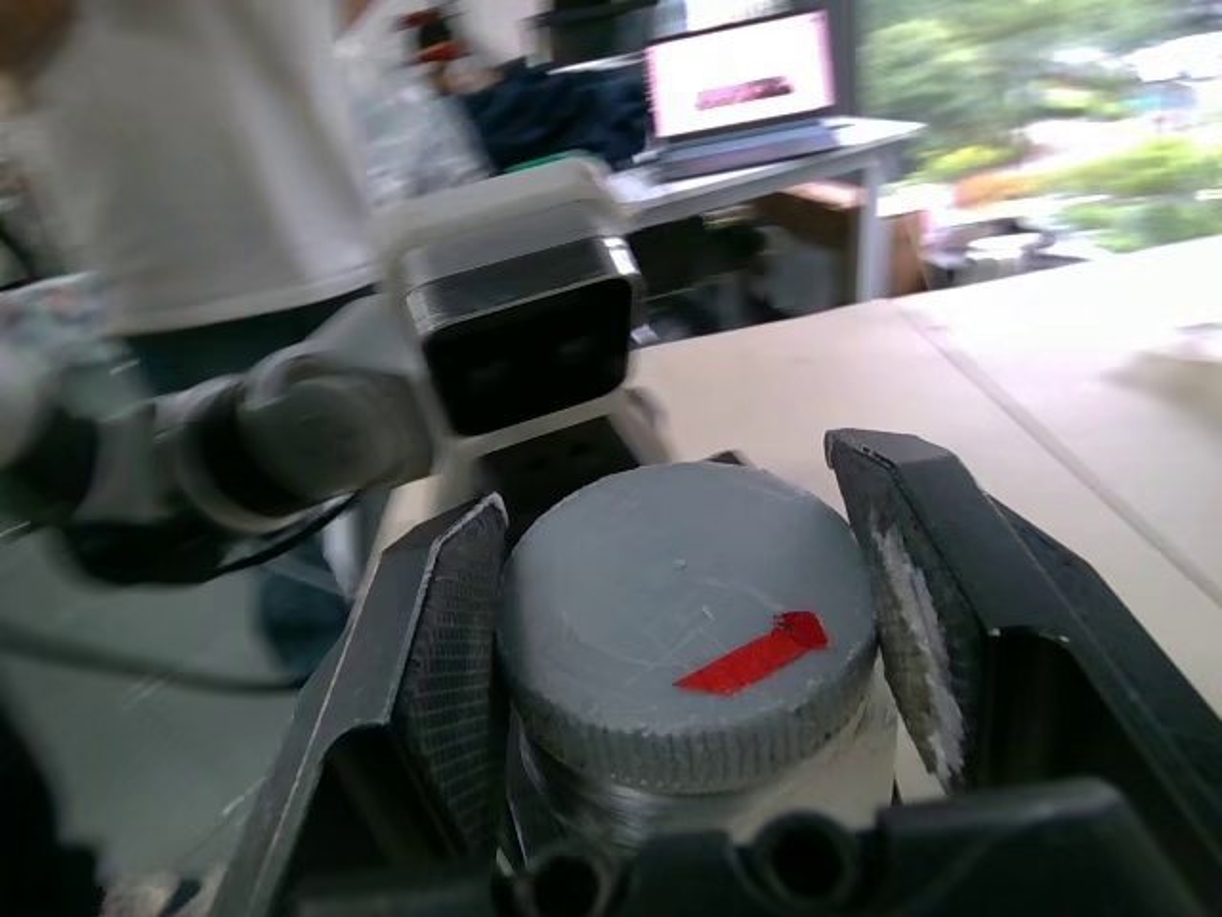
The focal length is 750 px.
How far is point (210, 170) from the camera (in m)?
0.91
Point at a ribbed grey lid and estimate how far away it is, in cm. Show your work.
Position in the image: (663, 568)
Edge pixels: (501, 627), (873, 627)
Apparent size = 873 − 501 = 372 px
Real size ≈ 4.2 cm
Depth = focal length × real size ÷ apparent size = 750 × 4.2 ÷ 372 = 8.5 cm
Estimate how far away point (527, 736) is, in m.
0.09
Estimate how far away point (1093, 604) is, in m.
0.06
